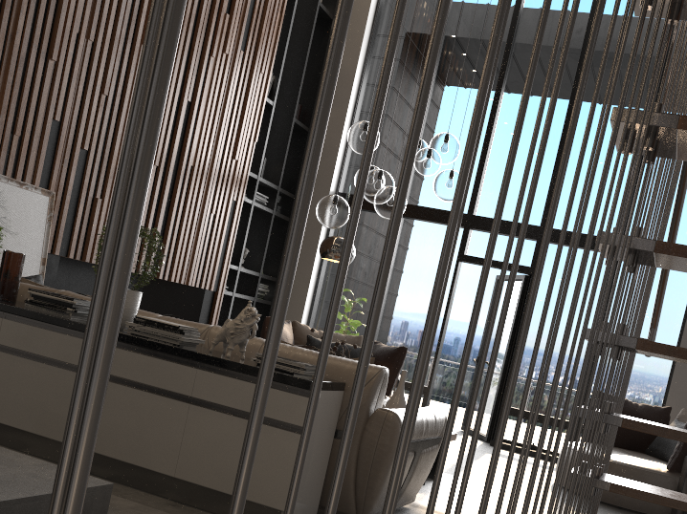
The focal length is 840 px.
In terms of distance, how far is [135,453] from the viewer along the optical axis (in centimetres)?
389

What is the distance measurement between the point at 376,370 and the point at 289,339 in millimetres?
4142

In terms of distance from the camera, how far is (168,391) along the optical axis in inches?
152

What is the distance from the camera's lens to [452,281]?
31.8 ft

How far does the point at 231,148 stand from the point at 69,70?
2337 millimetres

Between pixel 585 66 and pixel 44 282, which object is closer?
pixel 585 66

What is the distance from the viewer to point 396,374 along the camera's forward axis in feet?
25.8

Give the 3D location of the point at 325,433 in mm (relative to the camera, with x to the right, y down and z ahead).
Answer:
(-85, 822, 3853)

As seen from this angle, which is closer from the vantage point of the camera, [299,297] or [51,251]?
[51,251]

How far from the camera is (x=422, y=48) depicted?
1041 centimetres

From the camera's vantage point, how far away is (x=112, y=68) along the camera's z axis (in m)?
6.86

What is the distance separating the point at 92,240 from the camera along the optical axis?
6.90 meters

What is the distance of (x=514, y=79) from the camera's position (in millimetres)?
9922

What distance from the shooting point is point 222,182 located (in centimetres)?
859

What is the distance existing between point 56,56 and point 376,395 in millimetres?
3787

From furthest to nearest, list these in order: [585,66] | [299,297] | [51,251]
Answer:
[299,297], [51,251], [585,66]

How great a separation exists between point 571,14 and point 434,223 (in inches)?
362

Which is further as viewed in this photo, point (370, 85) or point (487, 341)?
point (370, 85)

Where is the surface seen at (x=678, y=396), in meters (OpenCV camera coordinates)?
(3.48, 1.43, 8.43)

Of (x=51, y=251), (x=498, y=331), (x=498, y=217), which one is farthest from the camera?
(x=51, y=251)

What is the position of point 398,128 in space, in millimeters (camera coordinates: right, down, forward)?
(667, -1518, 10360)

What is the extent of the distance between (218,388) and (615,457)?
4.12m

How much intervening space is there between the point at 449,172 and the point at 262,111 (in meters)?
3.37
